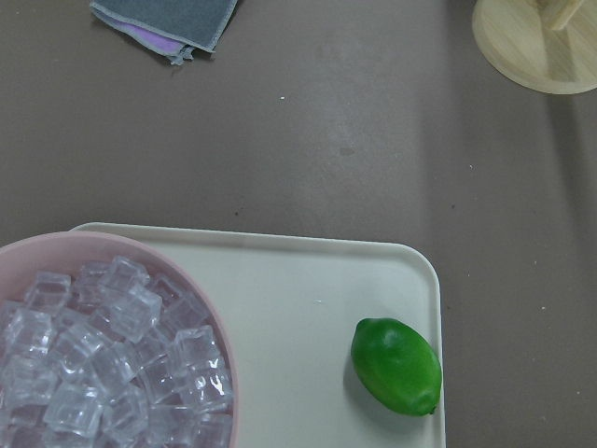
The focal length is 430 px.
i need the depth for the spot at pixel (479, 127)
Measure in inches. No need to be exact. Roughly 16 in.
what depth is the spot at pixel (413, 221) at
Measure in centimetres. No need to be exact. The spot at pixel (413, 221) sits about 37 cm away.
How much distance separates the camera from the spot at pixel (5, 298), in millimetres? The depth is 278 mm.
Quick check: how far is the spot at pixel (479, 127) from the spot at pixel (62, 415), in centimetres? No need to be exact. Looks like 39 cm.
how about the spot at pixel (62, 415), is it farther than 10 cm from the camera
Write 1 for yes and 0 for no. 1
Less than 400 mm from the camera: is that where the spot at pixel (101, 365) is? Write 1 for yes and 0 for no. 1
